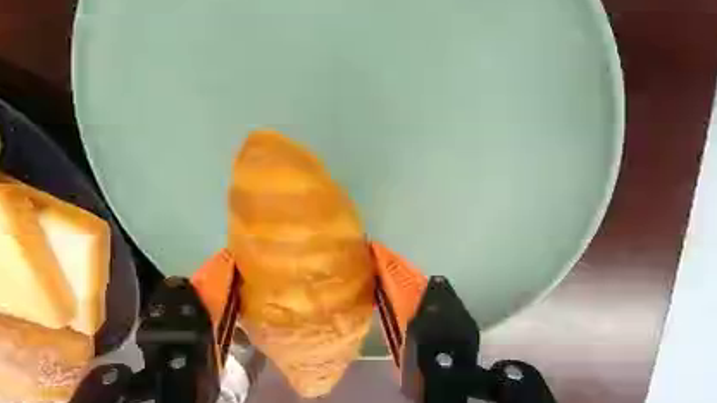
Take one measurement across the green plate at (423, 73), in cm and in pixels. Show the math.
True size ≈ 23.1 cm
Endpoints: (76, 16), (623, 106)
Size in the image = sqrt((623 - 76)^2 + (106 - 16)^2) = 554 px
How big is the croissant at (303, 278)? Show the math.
True size ≈ 11.4 cm
Endpoints: (282, 134), (321, 395)
Size in the image = sqrt((321 - 282)^2 + (395 - 134)^2) = 264 px
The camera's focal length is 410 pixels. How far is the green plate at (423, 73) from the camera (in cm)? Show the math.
Distance from the camera = focal length * true size / size in the image = 410 * 23.1 / 554 = 17.1 cm
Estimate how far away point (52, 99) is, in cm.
24.7
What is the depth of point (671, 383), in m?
1.028
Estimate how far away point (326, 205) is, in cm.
16.3
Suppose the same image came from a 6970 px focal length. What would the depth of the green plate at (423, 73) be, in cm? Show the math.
Distance from the camera = focal length * true size / size in the image = 6970 * 23.1 / 554 = 290.6 cm
